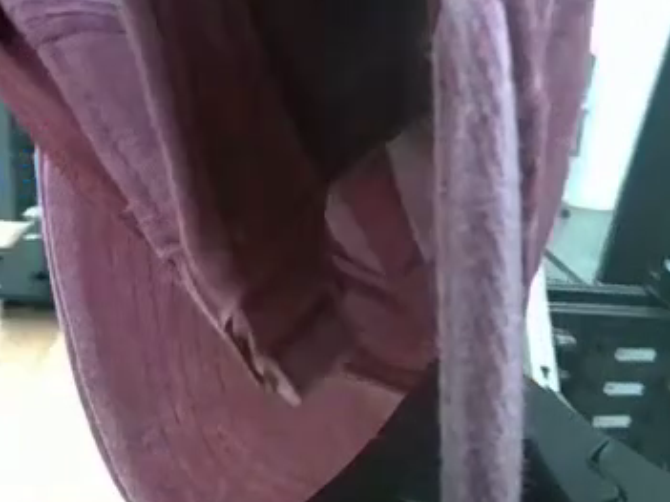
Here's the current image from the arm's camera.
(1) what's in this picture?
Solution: a faded pinkish-purple cap seen very close up from its underside, with a blurry room and some dark drawers behind it.
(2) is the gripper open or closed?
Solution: can't tell from this view
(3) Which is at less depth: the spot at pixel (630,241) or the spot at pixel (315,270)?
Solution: Of the spot at pixel (630,241) and the spot at pixel (315,270), the shallower in depth is the spot at pixel (315,270).
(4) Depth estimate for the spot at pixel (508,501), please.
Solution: The spot at pixel (508,501) is at a depth of 2.3 inches.
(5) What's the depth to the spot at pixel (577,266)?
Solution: The picture puts the spot at pixel (577,266) at a depth of 126.5 inches.
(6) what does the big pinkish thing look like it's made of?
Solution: it looks like it's made of fabric.
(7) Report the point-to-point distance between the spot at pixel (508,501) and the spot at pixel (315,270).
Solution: The spot at pixel (315,270) lies at a distance from the spot at pixel (508,501) of about 3.2 inches.
